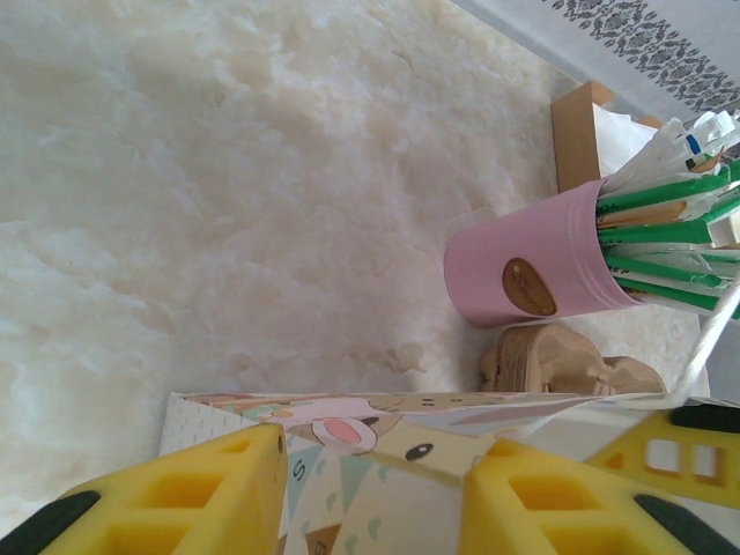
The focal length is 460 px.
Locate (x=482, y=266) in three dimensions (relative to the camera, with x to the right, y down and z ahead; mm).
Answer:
(106, -13, 403)

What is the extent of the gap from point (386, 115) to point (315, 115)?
8.1cm

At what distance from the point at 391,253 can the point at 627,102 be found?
0.623 m

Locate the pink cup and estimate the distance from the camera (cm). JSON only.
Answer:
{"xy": [538, 272], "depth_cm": 35.6}

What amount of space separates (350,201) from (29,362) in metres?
0.258

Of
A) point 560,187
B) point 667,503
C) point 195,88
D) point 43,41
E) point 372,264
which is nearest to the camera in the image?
point 667,503

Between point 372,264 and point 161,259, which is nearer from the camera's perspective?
point 161,259

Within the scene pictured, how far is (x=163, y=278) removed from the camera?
0.306 m

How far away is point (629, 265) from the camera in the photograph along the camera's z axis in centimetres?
30.0

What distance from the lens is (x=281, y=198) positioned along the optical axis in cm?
36.5

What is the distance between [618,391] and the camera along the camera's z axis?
0.436m

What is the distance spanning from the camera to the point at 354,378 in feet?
1.208

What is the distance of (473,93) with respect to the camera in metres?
0.524

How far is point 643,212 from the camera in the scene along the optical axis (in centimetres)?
28.1

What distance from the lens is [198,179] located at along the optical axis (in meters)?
0.332

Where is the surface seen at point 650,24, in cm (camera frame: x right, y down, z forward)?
(39.6, -35.3, 61.9)

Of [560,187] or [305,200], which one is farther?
[560,187]

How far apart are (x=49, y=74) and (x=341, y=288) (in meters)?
0.249
